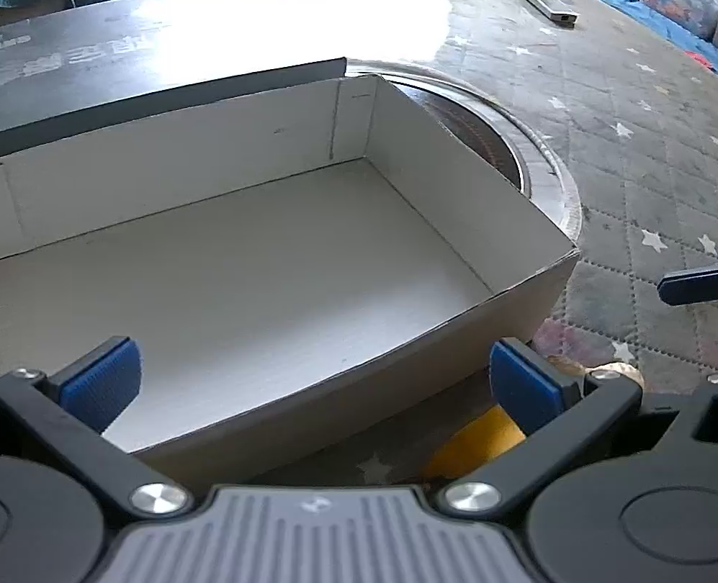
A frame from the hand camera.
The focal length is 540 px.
1. What depth would a depth sensor at the camera report for the surface at (172,322) (mm)?
266 mm.
2. the surface at (695,98) or the surface at (616,352) nearer to camera
The surface at (616,352).
3. Estimate the distance from the camera to the surface at (195,6). (in mm)
376 mm.
4. Need depth of the surface at (96,283) from the camera. (in mm)
273 mm.
5. closer to camera: the surface at (395,213) or the surface at (98,258)?
The surface at (98,258).
6. Not the pixel distance, the real one: how far is the surface at (616,352) from the surface at (96,283) (mm)?
298 mm.
7. Could you work out the distance between the surface at (172,322) and the surface at (695,98) (mm)?
636 mm.
